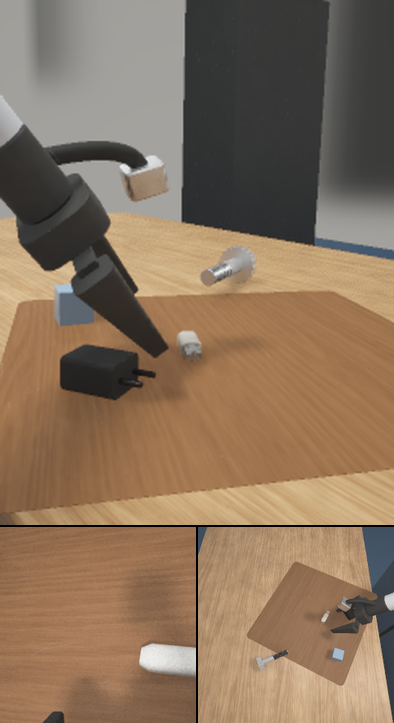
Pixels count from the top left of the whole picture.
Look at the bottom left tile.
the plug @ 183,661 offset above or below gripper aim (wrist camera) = Up by 1.9 cm.
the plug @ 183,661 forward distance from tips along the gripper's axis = 2.7 cm.
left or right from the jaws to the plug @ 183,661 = Right.
